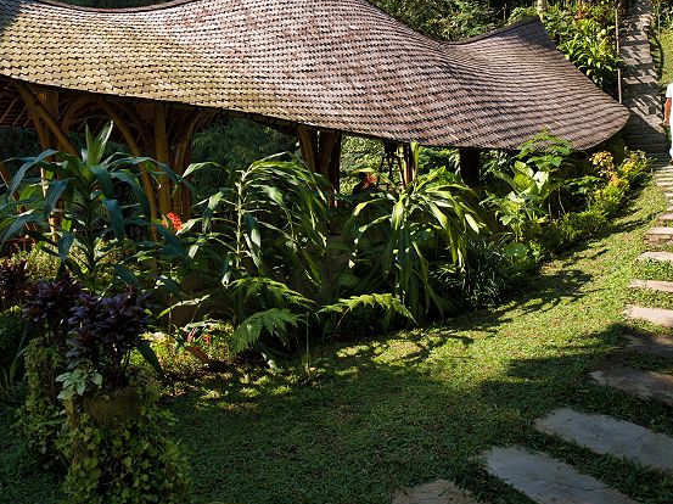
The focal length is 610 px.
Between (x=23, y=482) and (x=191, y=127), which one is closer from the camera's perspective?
(x=23, y=482)

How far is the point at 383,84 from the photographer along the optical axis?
23.3 feet

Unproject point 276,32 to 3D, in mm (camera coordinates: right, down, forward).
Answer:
(-743, -2732, 7286)

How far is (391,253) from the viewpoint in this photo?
19.2 feet

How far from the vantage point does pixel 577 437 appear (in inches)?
141

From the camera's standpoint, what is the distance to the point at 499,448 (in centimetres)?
353

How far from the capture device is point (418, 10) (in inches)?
756

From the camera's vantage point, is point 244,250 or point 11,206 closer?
point 11,206

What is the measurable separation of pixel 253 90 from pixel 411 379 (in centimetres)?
340

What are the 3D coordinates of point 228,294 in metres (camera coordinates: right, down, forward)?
(-0.94, 0.35, 5.20)

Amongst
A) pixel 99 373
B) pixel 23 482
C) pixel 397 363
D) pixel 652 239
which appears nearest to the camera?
pixel 99 373

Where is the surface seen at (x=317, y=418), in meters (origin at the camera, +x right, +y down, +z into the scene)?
(-0.15, 1.06, 4.13)

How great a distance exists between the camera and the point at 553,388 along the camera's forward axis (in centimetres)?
417

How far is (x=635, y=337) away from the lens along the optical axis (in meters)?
4.76

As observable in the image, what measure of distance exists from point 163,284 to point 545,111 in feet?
21.8

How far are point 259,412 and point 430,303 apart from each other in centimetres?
227

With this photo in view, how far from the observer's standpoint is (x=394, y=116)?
6777mm

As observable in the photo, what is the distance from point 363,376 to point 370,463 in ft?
4.36

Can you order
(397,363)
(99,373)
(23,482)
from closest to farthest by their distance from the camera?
(99,373) → (23,482) → (397,363)

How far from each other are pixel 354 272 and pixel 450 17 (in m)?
15.3

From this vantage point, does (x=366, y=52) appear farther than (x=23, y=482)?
Yes

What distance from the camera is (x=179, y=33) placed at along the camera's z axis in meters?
7.00

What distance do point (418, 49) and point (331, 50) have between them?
146 cm
